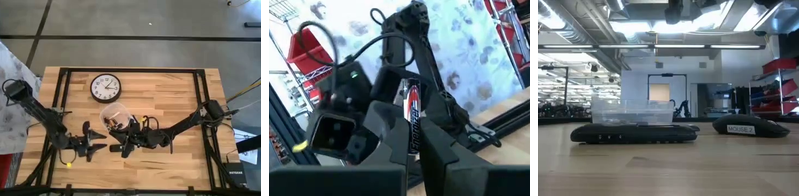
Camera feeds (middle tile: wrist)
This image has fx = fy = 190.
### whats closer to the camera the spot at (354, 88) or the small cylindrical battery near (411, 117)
small cylindrical battery near (411, 117)

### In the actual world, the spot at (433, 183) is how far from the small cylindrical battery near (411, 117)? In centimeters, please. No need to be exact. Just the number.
4

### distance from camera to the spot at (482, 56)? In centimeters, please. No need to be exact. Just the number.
96

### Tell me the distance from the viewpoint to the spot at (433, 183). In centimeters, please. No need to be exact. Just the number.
7

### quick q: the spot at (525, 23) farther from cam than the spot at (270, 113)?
Yes.

